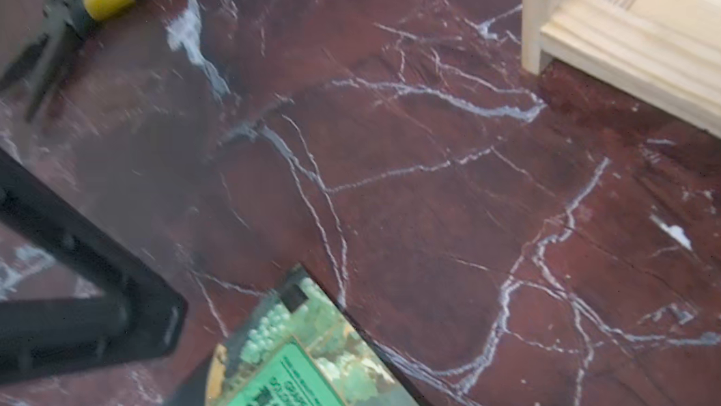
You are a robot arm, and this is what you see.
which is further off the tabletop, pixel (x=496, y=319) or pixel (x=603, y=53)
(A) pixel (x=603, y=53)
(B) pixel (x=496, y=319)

(A) pixel (x=603, y=53)

